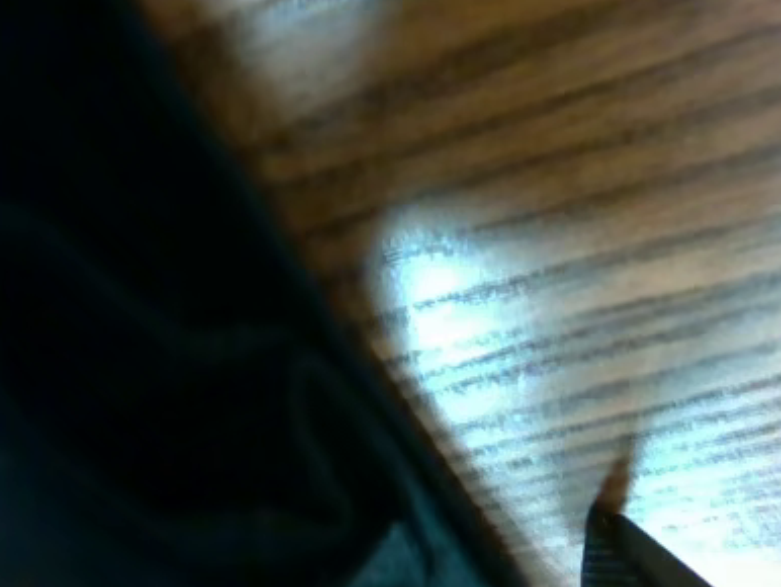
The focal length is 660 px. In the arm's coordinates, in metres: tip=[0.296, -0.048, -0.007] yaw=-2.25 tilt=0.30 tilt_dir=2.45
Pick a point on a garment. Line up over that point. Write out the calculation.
Garment: at (85, 389)
Going straight down, the gripper lands at: (427, 548)
Offset right in the picture ≈ -0.033 m
Offset up in the picture ≈ 0.040 m
Picture right, in the arm's axes = (cos(yaw), sin(yaw)) = (cos(-2.25), sin(-2.25)) = (-0.628, -0.778)
Picture up, in the arm's axes = (-sin(yaw), cos(yaw)) = (0.778, -0.628)
Move = offset right × picture right + offset up × picture up = -0.033 × (-0.628, -0.778) + 0.040 × (0.778, -0.628) = (0.052, 0.001) m
Goal = tip + move = (0.296, -0.048) + (0.052, 0.001) = (0.348, -0.047) m
Length of the move = √(0.052² + 0.001²) = 0.052 m
Already lined up (within 0.02 m)? 0.052 ≥ 0.02, so no
